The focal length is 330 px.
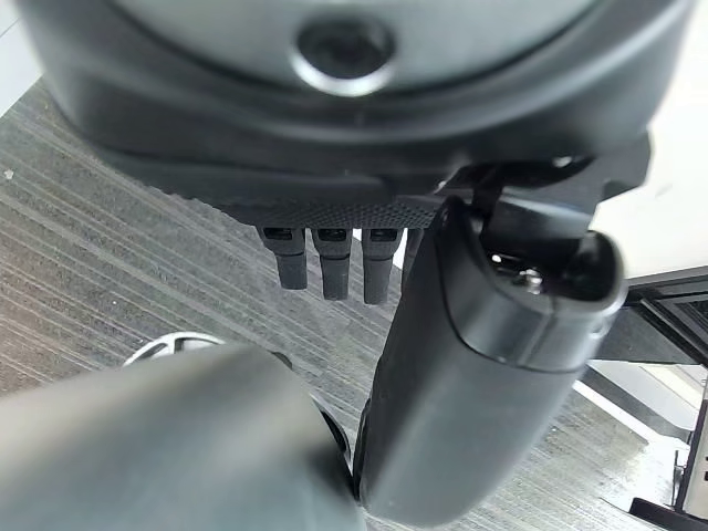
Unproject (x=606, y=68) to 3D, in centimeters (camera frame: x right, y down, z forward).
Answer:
(3.2, -2.8, 4.5)

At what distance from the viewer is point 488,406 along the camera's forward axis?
0.067 meters

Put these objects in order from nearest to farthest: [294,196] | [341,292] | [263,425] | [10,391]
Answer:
[294,196]
[263,425]
[341,292]
[10,391]

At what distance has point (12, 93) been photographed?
0.470 metres

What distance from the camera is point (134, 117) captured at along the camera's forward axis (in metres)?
0.050

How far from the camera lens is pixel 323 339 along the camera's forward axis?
606mm

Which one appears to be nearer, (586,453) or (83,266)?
(83,266)

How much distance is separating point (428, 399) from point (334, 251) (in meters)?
0.074

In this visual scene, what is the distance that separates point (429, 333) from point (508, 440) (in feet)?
0.097

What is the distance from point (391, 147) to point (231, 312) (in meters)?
0.545

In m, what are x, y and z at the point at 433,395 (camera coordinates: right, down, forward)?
(0.013, 0.024, 0.069)

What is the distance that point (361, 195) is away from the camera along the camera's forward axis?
0.222 feet

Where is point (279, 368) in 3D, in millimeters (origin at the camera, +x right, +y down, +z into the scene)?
(-34, 34, 127)

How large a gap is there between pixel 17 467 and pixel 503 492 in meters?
0.840

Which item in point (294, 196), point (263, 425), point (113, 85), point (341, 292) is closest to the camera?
point (113, 85)

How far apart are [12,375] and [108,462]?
1.823 feet

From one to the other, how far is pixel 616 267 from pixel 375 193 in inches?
1.83

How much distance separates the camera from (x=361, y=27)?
42 mm

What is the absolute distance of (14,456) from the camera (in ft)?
0.206

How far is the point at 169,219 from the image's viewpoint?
0.533 metres

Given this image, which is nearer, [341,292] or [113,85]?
[113,85]

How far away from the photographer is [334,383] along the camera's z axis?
1.995ft

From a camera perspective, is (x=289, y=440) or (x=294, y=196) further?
(x=289, y=440)
